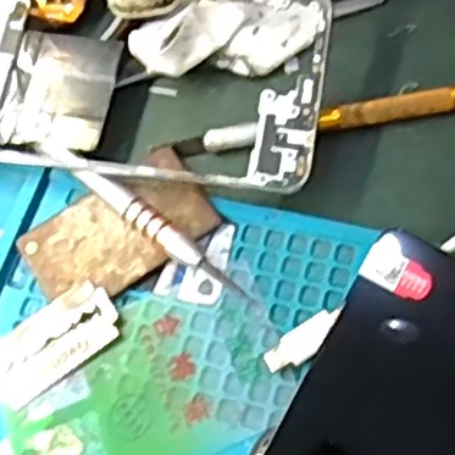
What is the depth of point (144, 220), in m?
0.26
